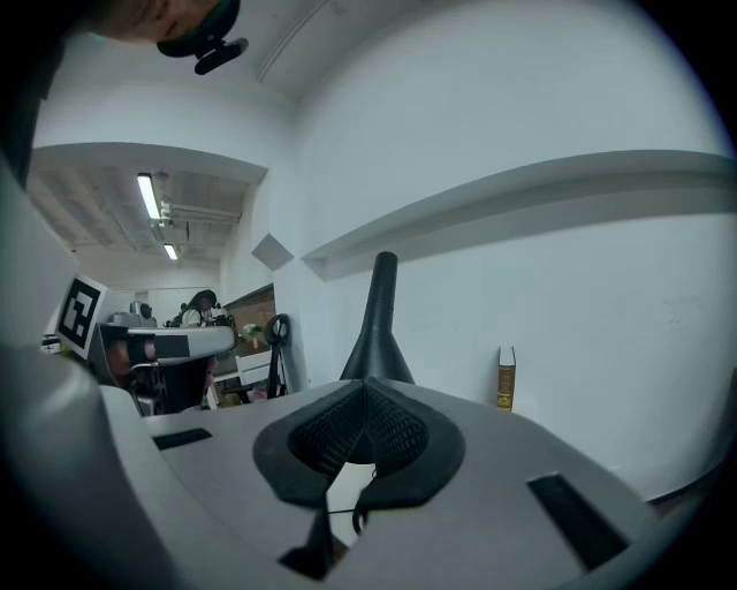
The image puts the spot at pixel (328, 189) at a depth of 79 cm.
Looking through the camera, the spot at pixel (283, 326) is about 102 cm away.
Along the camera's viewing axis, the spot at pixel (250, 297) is 250 cm out.
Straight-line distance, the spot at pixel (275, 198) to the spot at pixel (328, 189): 38 cm.
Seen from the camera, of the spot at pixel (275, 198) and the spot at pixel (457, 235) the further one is the spot at pixel (275, 198).
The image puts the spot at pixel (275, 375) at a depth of 83 cm.
